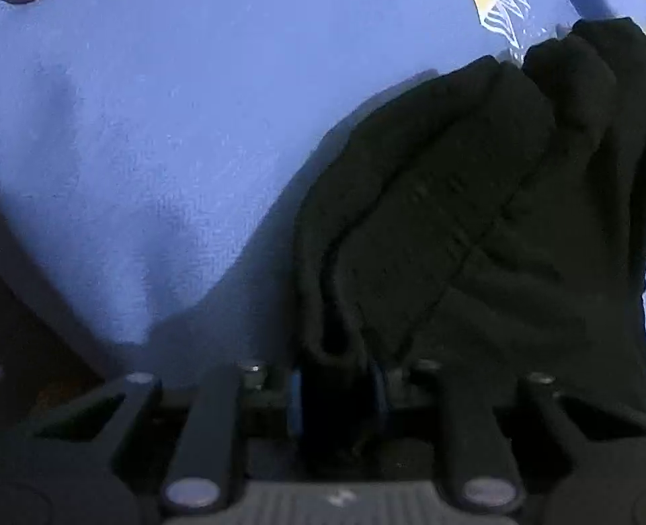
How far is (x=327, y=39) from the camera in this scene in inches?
8.57

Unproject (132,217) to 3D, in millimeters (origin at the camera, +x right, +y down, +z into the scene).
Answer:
(-62, -14, 154)

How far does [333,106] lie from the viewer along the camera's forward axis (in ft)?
0.690

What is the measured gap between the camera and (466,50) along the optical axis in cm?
28.8

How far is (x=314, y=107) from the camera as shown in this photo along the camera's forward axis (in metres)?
0.204

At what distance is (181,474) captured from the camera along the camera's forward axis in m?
0.065

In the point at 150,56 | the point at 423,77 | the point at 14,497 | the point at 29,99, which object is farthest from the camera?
the point at 423,77

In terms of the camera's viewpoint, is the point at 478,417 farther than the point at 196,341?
No

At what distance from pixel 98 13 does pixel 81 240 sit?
86 mm

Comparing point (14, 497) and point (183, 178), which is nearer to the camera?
point (14, 497)

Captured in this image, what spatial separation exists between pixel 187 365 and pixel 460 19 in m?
0.272

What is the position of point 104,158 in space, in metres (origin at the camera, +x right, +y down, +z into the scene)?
(-0.072, -0.033, 0.151)

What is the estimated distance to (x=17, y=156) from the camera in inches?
5.47

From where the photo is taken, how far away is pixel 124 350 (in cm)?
15.3

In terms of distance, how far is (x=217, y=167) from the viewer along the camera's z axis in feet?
0.565

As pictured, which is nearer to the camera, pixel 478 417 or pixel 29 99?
pixel 478 417

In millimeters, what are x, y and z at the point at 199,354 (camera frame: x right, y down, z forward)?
(-41, 31, 160)

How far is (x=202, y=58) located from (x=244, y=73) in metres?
0.018

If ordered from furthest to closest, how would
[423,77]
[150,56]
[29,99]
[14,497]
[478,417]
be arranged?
[423,77] > [150,56] > [29,99] > [478,417] > [14,497]

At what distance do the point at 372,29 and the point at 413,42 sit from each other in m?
0.032

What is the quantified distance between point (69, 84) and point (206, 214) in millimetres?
67

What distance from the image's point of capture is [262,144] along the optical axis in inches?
7.29

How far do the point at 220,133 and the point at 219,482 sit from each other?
13.8cm
